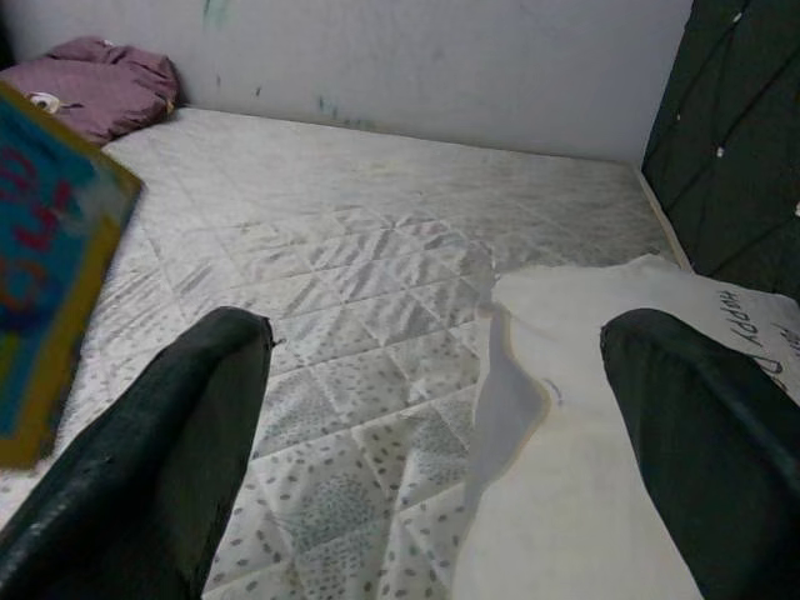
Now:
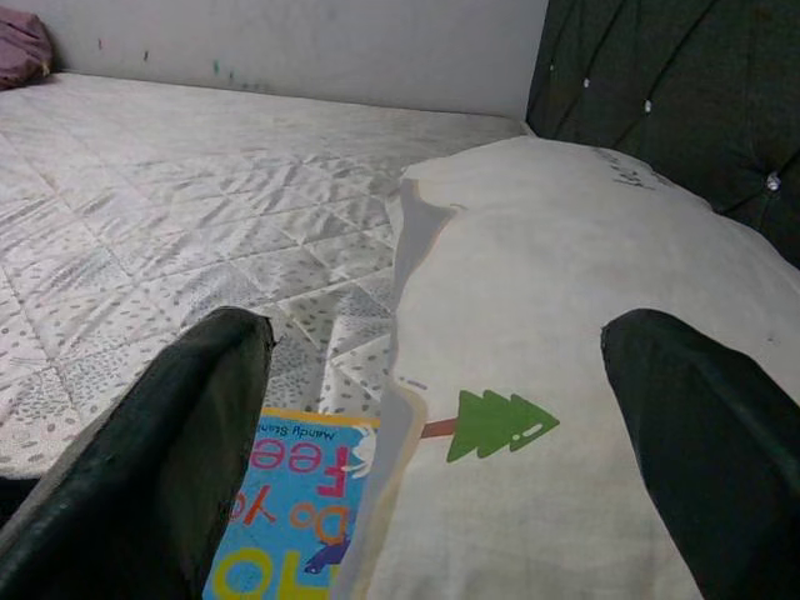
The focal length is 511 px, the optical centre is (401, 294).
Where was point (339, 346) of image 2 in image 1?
[409, 496]
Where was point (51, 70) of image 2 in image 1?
[176, 106]
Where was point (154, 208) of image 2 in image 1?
[245, 287]
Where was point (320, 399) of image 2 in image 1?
[382, 571]
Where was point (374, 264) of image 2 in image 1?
[456, 379]
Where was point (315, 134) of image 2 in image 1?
[411, 187]
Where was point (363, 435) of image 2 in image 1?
out of view
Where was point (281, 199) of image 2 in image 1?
[369, 279]
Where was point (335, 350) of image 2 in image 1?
[404, 501]
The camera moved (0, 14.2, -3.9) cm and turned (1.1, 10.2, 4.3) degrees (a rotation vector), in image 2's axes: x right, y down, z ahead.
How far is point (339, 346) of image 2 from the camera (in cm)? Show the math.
Match in image 1: (409, 496)
Lens distortion: small
Corrected for the turn = (409, 496) rotated by (-1.1, -10.2, -4.3) degrees = (333, 512)
Shift in y = 512 - 346 = 166 px
Pixels from centre = 512 - 294 = 218 px
Depth = (focal length * move down - pixels from centre * move ahead) / shift = (511 * 14.2 - 218 * (-3.9)) / 166 = (7256.2 - (-850.2)) / 166 = 8106.4 / 166 = 48.8 cm
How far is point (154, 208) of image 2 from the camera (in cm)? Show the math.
Match in image 1: (245, 287)
Lens distortion: small
Corrected for the turn = (245, 287) rotated by (-1.1, -10.2, -4.3) degrees = (139, 313)
Shift in y = 313 - 208 = 105 px
Pixels from centre = 313 - 294 = 19 px
Depth = (focal length * move down - pixels from centre * move ahead) / shift = (511 * 14.2 - 19 * (-3.9)) / 105 = (7256.2 - (-74.1)) / 105 = 7330.3 / 105 = 69.8 cm
